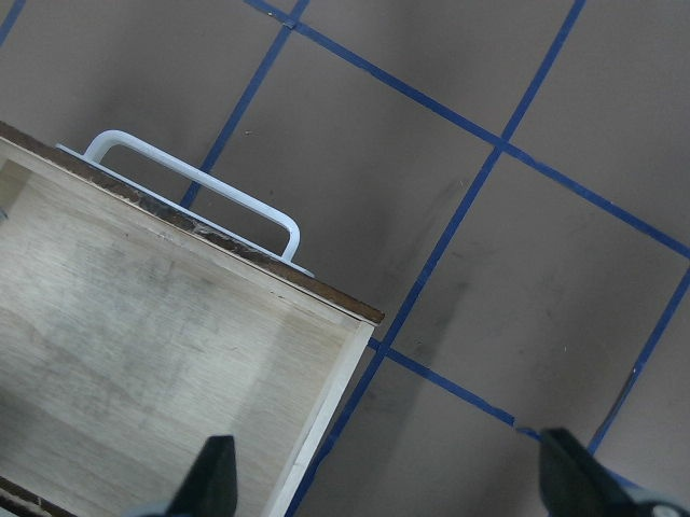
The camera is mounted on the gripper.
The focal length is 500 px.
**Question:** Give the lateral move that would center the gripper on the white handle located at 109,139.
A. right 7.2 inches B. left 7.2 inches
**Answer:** B

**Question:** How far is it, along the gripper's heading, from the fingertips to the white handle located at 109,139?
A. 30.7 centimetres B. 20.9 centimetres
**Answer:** B

